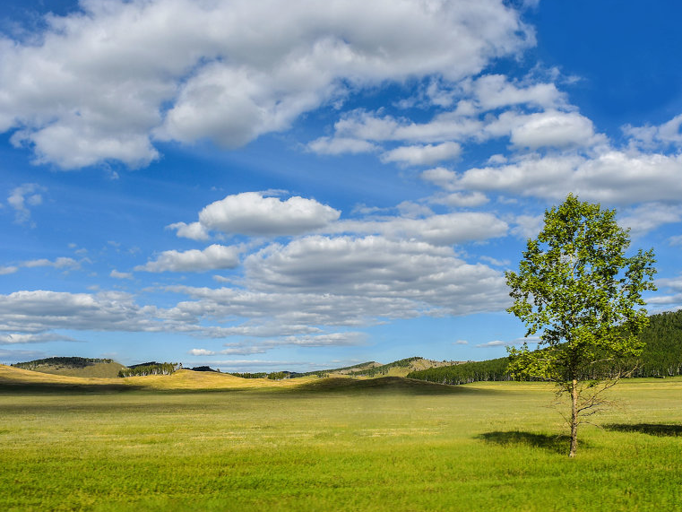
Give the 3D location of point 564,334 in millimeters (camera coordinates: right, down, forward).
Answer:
(11373, 4010, 28939)

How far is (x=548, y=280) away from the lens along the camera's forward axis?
28.9 m

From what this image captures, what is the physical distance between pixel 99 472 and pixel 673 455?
87.3ft

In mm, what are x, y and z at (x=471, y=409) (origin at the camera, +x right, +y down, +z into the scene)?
(16503, 19411, 71236)

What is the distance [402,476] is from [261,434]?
19706mm

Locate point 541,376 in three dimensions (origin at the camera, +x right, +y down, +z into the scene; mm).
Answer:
(10425, 6271, 29409)

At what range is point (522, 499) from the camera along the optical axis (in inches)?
737

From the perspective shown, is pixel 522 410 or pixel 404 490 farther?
pixel 522 410

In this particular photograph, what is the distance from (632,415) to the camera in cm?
5487

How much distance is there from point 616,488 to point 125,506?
55.9 ft

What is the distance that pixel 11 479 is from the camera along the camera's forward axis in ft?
71.7

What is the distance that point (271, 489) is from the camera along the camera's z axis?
2045 cm

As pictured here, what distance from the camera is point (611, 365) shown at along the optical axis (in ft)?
96.6

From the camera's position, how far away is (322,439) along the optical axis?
119ft

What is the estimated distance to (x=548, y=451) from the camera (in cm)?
2918

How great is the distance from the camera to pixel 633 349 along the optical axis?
2743cm

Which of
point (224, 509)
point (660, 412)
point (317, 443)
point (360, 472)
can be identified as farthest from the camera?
point (660, 412)

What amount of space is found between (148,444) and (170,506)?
18.0 m

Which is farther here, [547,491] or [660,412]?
[660,412]

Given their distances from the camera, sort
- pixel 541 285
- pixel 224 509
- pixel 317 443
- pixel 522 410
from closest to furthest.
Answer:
1. pixel 224 509
2. pixel 541 285
3. pixel 317 443
4. pixel 522 410

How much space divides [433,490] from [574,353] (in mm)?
12799

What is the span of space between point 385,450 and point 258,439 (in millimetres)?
10023

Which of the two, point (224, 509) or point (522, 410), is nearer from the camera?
point (224, 509)
